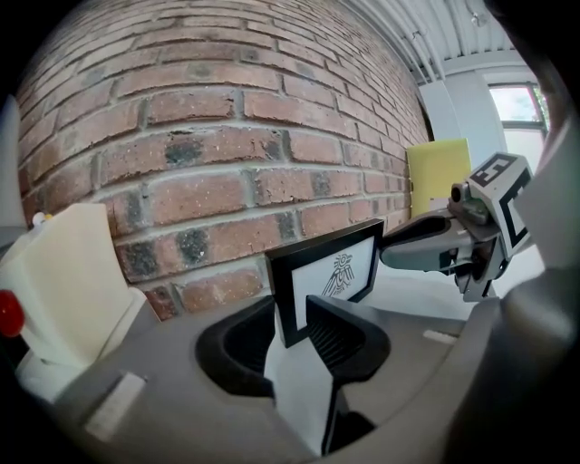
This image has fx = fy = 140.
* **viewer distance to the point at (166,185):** 4.5 inches
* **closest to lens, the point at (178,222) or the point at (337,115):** The point at (178,222)
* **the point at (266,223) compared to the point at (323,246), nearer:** The point at (323,246)
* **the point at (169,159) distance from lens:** 4.3 inches
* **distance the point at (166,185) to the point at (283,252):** 5.6 inches
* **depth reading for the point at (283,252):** 4.5 inches
